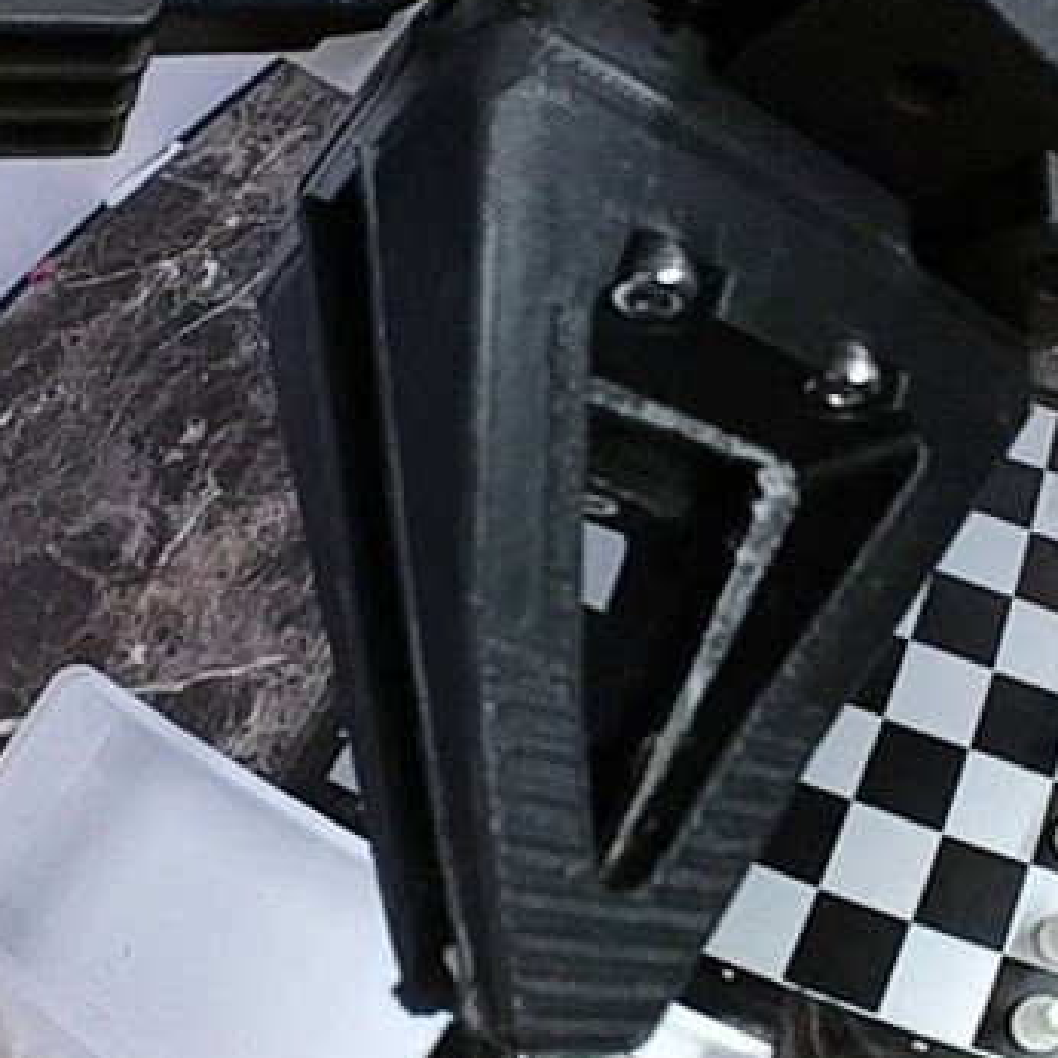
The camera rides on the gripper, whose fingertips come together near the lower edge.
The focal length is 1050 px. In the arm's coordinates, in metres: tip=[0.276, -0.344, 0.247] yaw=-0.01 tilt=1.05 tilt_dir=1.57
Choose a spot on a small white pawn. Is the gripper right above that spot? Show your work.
Small white pawn: at (1047, 1025)
Going straight down, the gripper lands at: (647, 1053)
Error right in the picture ≈ 0.120 m
Error up in the picture ≈ 0.020 m
Picture right, in the arm's axes = (cos(yaw), sin(yaw)) = (cos(-0.01), sin(-0.01)) = (1.000, -0.010)
Picture up, in the arm's axes = (-sin(yaw), cos(yaw)) = (0.010, 1.000)
Move = error right × picture right + error up × picture up = 0.120 × (1.000, -0.010) + 0.020 × (0.010, 1.000) = (0.120, 0.019) m
New position = tip + move = (0.276, -0.344) + (0.120, 0.019) = (0.396, -0.325) m
Distance to move = √(0.120² + 0.019²) = 0.121 m
Lined up (within 0.02 m)? 0.121 ≥ 0.02, so no
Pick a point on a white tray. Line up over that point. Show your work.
White tray: at (169, 934)
Going straight down, the gripper lands at: (647, 1053)
Error right in the picture ≈ -0.163 m
Error up in the picture ≈ 0.055 m
Picture right, in the arm's axes = (cos(yaw), sin(yaw)) = (cos(-0.01), sin(-0.01)) = (1.000, -0.010)
Picture up, in the arm's axes = (-sin(yaw), cos(yaw)) = (0.010, 1.000)
Move = error right × picture right + error up × picture up = -0.163 × (1.000, -0.010) + 0.055 × (0.010, 1.000) = (-0.162, 0.057) m
New position = tip + move = (0.276, -0.344) + (-0.162, 0.057) = (0.114, -0.287) m
Distance to move = √((-0.162)² + 0.057²) = 0.172 m
Lined up before moving (within 0.02 m)? 0.172 ≥ 0.02, so no
